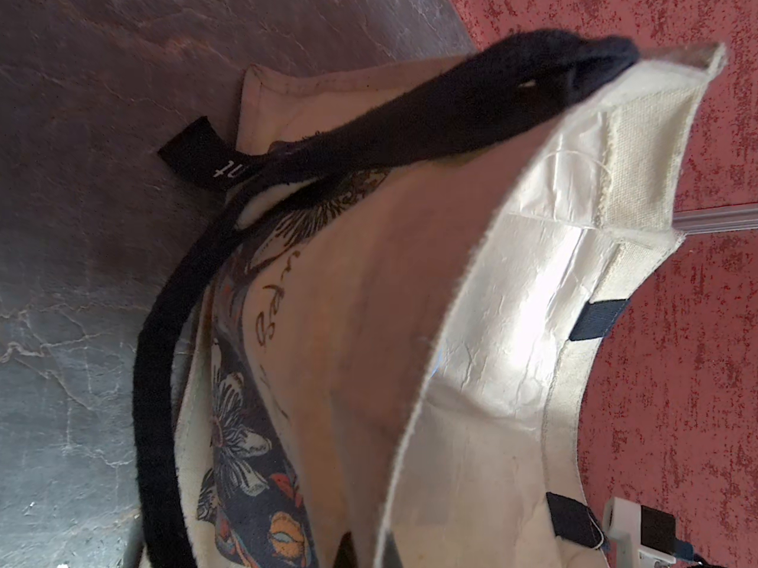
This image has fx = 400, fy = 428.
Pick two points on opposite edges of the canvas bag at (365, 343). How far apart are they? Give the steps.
True size ~ 29.7 cm
Opposite edges: (199, 319), (586, 377)
Apparent size = sqrt((586 - 199)**2 + (377 - 319)**2) = 391 px
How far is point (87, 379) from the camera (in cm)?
20.9
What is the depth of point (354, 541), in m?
0.079
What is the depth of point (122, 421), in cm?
22.2
